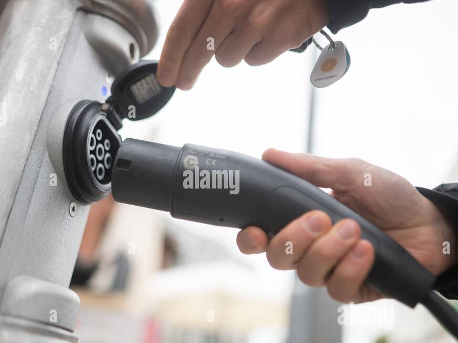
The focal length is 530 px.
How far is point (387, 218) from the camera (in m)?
0.435
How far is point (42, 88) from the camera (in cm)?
32.1
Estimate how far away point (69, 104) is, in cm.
33.5
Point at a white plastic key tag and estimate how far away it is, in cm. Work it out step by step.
Location: (330, 65)
Edges: (316, 86), (344, 45)
Size in pixels = √((344 − 316)² + (86 − 45)²) = 50 px
True size ≈ 3.8 cm
Distance = focal length × true size ÷ size in pixels = 530 × 3.8 ÷ 50 = 40.3 cm
